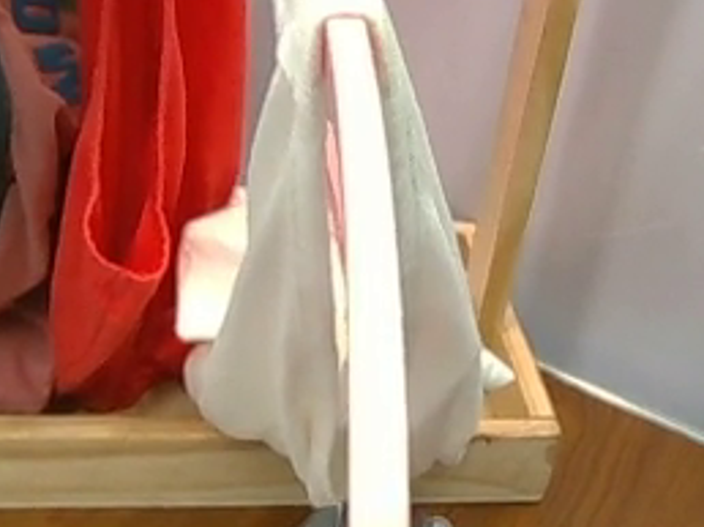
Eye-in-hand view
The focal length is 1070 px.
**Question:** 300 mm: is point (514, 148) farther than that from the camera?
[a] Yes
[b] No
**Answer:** [a] Yes

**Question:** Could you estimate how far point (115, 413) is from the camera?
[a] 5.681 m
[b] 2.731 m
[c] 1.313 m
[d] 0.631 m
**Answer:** [d] 0.631 m

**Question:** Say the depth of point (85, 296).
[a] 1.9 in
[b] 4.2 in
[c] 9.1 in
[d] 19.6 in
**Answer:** [d] 19.6 in

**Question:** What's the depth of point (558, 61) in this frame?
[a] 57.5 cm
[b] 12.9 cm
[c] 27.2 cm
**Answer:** [a] 57.5 cm

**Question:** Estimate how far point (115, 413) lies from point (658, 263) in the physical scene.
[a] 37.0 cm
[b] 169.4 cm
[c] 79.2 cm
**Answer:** [a] 37.0 cm

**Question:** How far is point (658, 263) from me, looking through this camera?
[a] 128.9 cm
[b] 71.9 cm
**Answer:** [b] 71.9 cm

